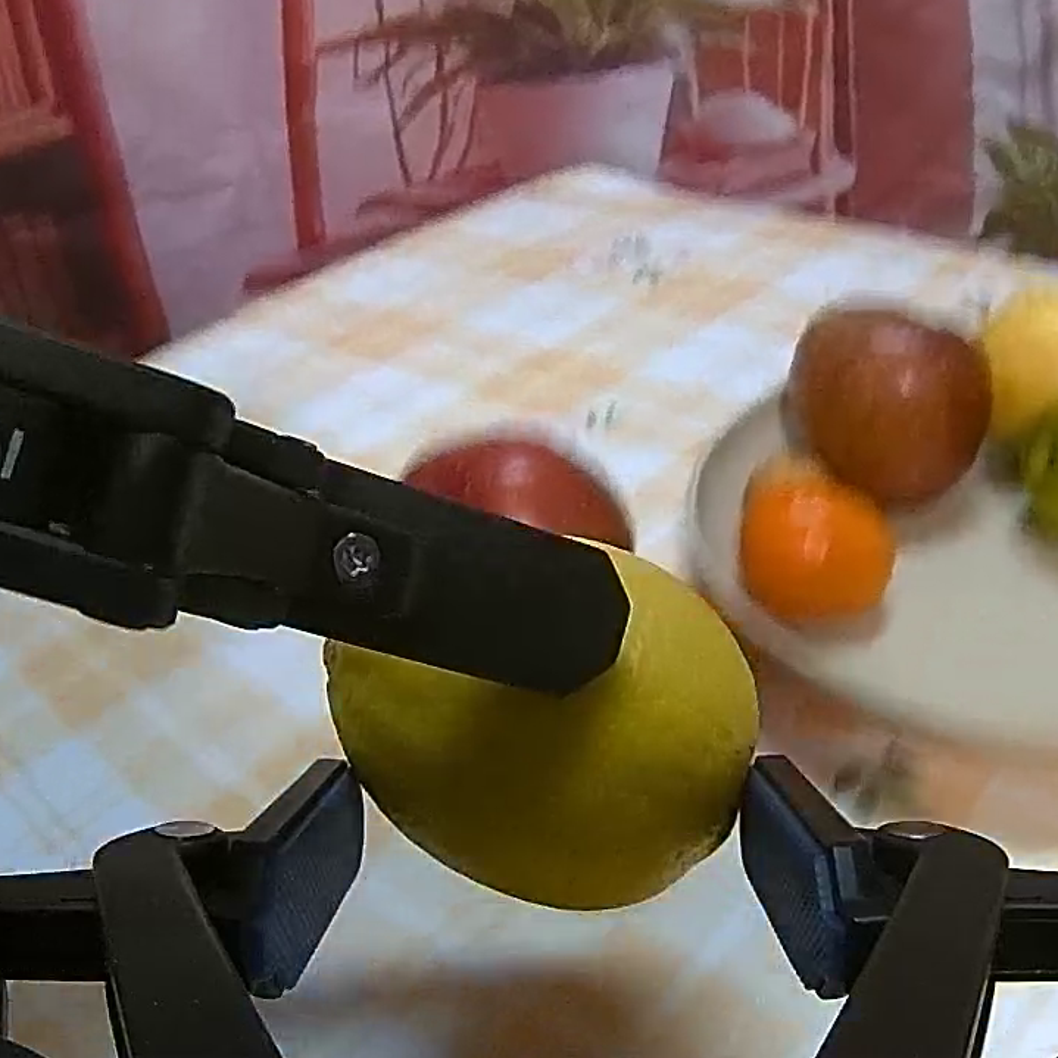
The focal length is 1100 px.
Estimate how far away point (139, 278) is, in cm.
72.3
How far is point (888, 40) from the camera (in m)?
0.759
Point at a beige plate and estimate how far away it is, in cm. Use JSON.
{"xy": [998, 636], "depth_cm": 27.4}
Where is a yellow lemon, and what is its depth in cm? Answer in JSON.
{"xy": [581, 802], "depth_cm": 13.2}
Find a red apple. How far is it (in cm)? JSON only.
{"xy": [515, 477], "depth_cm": 27.4}
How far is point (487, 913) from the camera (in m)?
0.229
